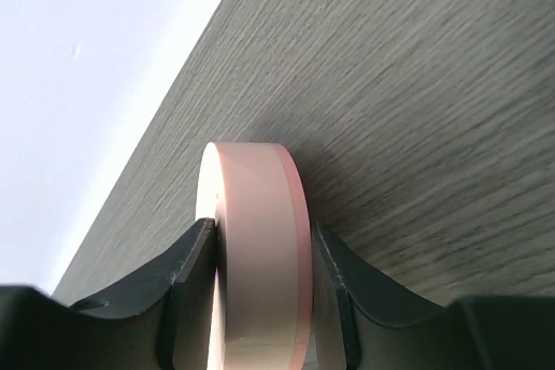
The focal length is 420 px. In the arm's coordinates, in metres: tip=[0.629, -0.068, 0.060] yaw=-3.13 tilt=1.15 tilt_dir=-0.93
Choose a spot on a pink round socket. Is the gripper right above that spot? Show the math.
Pink round socket: pixel (251, 186)
Where the gripper would land: (337, 223)
Error right in the picture ≈ 0.005 m (measured in the arm's xy plane; from this camera angle, the point appears left of the landing spot)
Error up in the picture ≈ 0.017 m
Picture right, in the arm's axes = (cos(yaw), sin(yaw)) = (cos(-3.13), sin(-3.13)) = (-1.000, -0.012)
Picture up, in the arm's axes = (-sin(yaw), cos(yaw)) = (0.012, -1.000)
Move = error right × picture right + error up × picture up = 0.005 × (-1.000, -0.012) + 0.017 × (0.012, -1.000) = (-0.005, -0.017) m
Goal = tip + move = (0.629, -0.068) + (-0.005, -0.017) = (0.624, -0.085) m
Length of the move = √((-0.005)² + (-0.017)²) = 0.018 m
Lined up (within 0.02 m)? 0.018 < 0.02, so yes
